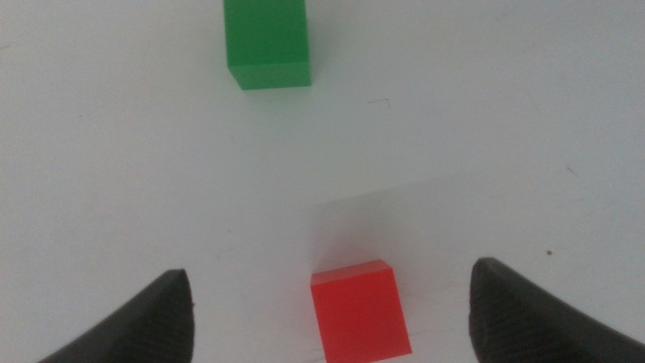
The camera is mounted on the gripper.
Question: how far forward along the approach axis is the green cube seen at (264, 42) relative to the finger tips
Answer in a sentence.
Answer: The axial distance from the jaws to the green cube seen at (264, 42) is 164 mm.

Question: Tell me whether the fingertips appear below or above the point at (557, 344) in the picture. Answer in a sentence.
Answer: In the picture, the fingertips are above the point at (557, 344).

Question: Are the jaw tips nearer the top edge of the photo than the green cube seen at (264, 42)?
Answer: No.

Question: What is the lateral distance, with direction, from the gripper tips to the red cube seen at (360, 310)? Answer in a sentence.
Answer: The sideways correction needed to align the end effector with the red cube seen at (360, 310) is 17 mm to the right.

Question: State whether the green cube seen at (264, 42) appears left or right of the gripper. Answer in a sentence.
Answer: To reach the green cube seen at (264, 42), the hand has to go left.

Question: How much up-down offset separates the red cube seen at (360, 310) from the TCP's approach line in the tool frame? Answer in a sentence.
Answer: The gripper's vertical error to the red cube seen at (360, 310), expressed in its own frame, is 79 mm down.

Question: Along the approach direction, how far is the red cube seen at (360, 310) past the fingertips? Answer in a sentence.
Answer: The gripper's remaining advance to be level with the red cube seen at (360, 310) is 103 mm.

